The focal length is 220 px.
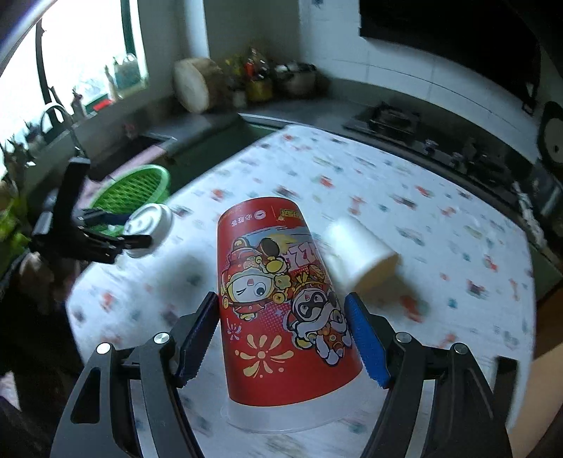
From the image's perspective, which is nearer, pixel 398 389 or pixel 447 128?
pixel 398 389

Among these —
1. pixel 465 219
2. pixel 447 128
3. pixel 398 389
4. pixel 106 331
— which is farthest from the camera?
pixel 447 128

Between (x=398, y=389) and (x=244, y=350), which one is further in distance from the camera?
(x=244, y=350)

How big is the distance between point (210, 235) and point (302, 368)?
29.7 centimetres

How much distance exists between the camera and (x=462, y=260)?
0.275 m

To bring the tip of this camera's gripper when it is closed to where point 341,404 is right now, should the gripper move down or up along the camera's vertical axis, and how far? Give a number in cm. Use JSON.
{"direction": "down", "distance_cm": 13.5}

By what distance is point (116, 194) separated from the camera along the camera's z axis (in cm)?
49.5

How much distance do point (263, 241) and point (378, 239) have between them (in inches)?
7.29

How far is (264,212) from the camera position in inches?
4.52

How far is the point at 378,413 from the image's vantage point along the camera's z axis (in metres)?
0.161

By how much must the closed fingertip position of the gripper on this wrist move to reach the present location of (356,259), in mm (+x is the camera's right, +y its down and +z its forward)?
(83, -15, 102)

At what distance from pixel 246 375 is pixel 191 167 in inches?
32.22

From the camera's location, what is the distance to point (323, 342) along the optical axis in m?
0.083

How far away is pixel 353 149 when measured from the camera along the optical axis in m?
0.515

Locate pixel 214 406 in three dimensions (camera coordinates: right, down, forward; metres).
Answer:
(-0.073, 0.183, 0.179)

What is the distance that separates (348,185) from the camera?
1.334 ft

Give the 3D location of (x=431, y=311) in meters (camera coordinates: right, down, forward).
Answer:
(0.204, 0.097, 0.230)

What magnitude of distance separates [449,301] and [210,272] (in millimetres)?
353

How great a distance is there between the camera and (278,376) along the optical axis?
7.5 cm

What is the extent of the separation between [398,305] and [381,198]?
0.218 metres

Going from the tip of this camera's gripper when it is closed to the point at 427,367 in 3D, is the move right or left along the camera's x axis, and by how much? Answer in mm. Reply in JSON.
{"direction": "right", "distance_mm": 54}

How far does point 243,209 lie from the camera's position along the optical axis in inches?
4.60

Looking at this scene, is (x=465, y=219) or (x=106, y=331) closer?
(x=106, y=331)

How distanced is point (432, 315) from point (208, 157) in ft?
2.851

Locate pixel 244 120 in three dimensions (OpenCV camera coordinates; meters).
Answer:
(-0.158, -0.512, 0.821)

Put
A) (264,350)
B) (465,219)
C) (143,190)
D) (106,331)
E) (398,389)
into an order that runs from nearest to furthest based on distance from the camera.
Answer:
(398,389)
(264,350)
(106,331)
(465,219)
(143,190)

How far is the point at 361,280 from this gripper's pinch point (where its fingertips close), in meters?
0.130
